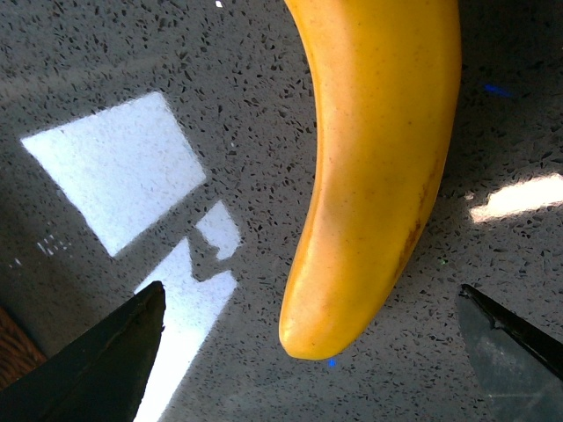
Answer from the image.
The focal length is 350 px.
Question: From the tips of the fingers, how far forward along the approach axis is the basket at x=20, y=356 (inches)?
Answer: 3.8

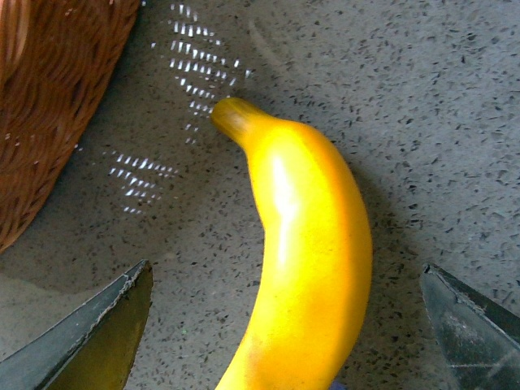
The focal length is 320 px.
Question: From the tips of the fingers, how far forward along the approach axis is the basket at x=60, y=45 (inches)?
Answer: 2.6

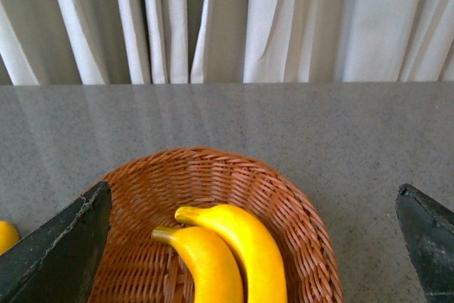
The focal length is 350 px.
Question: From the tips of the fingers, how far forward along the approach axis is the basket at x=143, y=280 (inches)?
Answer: 4.8

